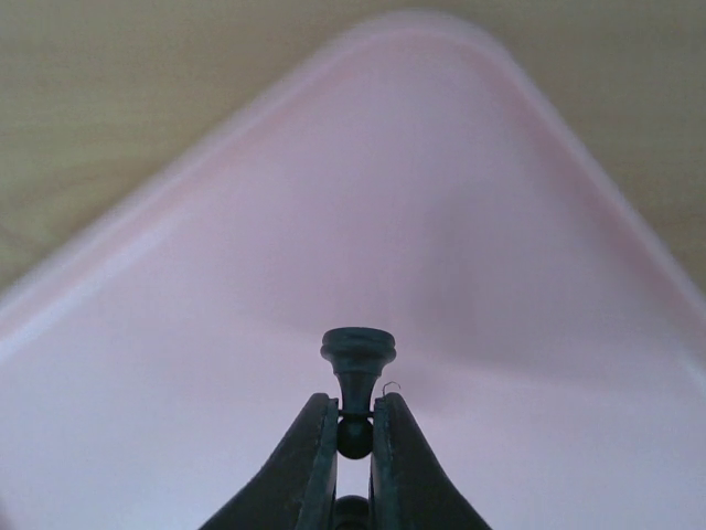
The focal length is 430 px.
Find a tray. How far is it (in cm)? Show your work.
Pixel: (519, 332)
Opposite edges: (35, 272), (681, 272)
Size in pixels = 681 − 35 = 646 px
Physical size ≈ 19.1 cm
Depth = focal length × physical size ÷ size in pixels = 430 × 19.1 ÷ 646 = 12.7 cm
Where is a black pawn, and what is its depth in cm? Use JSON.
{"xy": [359, 358], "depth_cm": 9.0}
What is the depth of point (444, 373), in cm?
12.5
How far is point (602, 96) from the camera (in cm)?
12.6
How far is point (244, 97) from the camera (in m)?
0.139
